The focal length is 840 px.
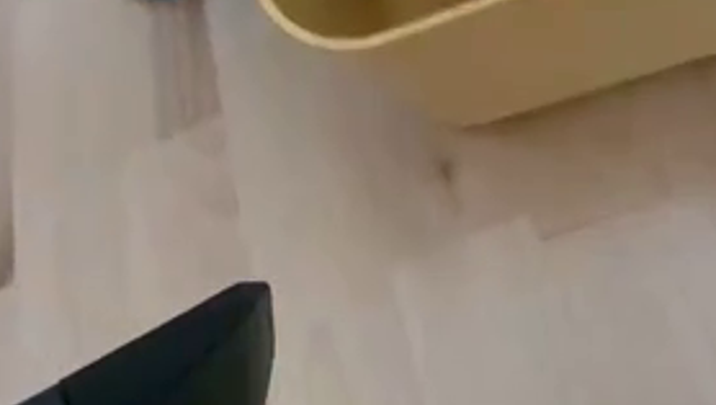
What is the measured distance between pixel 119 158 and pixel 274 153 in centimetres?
6.6

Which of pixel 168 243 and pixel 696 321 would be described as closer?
pixel 696 321

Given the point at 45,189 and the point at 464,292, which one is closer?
the point at 464,292

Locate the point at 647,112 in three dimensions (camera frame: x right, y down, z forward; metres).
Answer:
(0.086, -0.027, 0.239)

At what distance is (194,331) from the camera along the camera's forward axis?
3.57 inches

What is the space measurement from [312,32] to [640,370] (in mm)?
122

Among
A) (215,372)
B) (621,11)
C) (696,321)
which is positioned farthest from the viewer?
(696,321)

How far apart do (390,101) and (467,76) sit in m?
0.069

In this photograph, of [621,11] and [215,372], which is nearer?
[215,372]

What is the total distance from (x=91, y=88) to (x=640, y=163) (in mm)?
215

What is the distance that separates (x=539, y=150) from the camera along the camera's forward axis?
0.249 m

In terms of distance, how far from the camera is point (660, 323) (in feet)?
0.717

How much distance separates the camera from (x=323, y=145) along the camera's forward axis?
0.283m

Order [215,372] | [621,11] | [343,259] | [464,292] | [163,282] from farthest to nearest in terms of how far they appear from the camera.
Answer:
[163,282] > [343,259] > [464,292] > [621,11] > [215,372]

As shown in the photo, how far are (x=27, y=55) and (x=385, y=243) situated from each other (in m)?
0.192

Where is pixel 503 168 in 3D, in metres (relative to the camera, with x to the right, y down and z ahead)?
(0.045, -0.010, 0.252)

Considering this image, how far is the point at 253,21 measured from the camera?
314 mm

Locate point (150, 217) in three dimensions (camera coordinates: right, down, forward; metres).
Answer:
(-0.072, 0.005, 0.302)

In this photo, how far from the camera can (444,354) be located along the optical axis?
24.1 centimetres

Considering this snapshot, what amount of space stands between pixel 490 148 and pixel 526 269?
0.041m

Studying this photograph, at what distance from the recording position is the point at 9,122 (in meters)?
0.350

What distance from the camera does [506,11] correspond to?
0.181m

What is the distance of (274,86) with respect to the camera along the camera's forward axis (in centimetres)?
30.0
